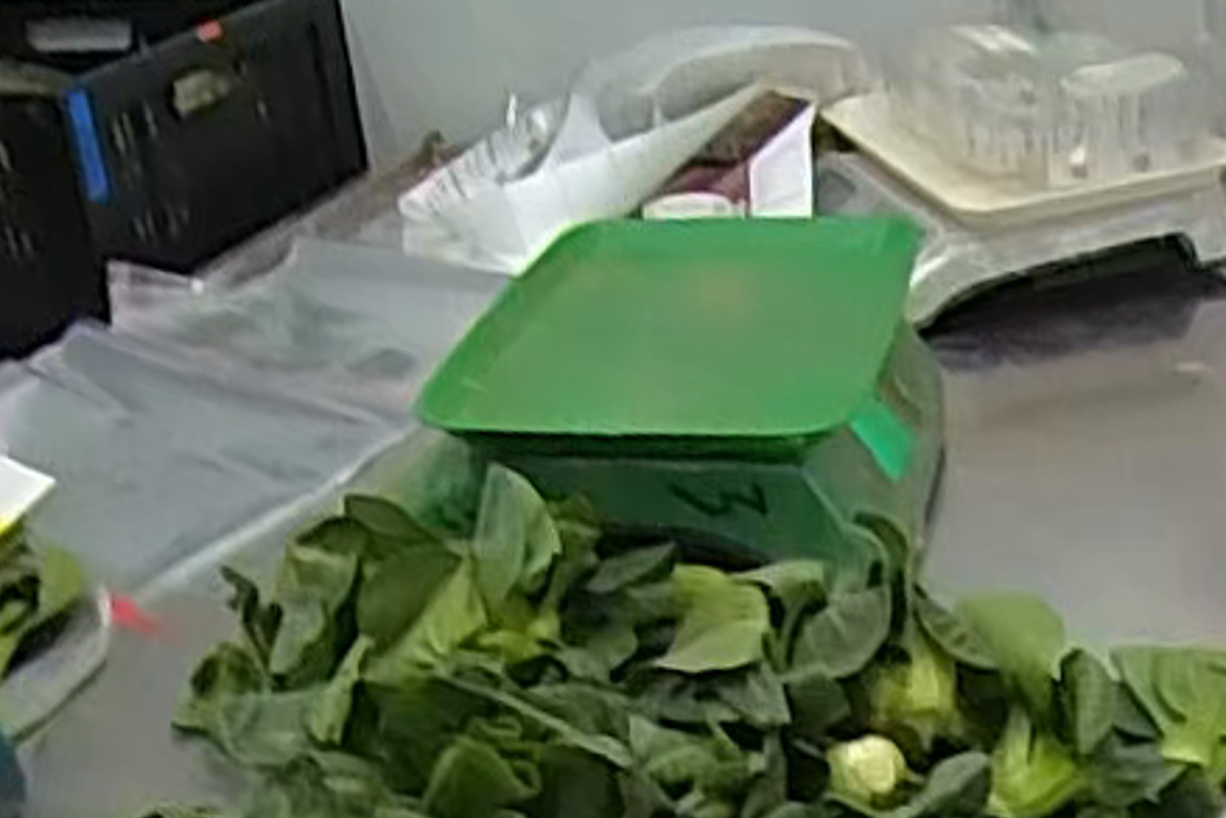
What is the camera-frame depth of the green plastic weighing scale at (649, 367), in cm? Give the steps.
Edges: (419, 397), (942, 390)
True size across the line of sight ≈ 27.9 cm
Apparent size = sqrt((942 - 419)^2 + (397 - 390)^2) = 523 px
Focal length ≈ 1780 px
Depth = focal length * true size / apparent size = 1780 * 27.9 / 523 = 95.0 cm
